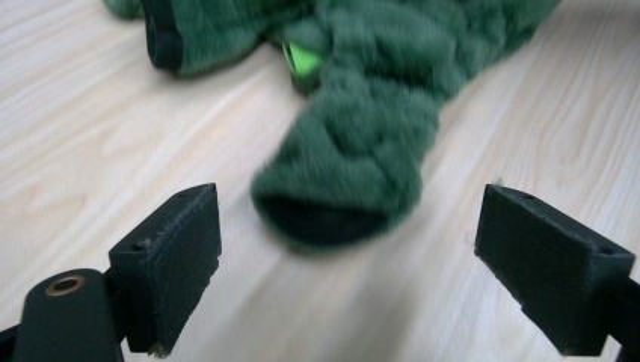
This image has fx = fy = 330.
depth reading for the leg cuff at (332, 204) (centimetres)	12
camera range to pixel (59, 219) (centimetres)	14
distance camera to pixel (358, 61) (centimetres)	15
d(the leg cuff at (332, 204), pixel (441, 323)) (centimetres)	6
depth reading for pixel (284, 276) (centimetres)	13
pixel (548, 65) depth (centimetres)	19
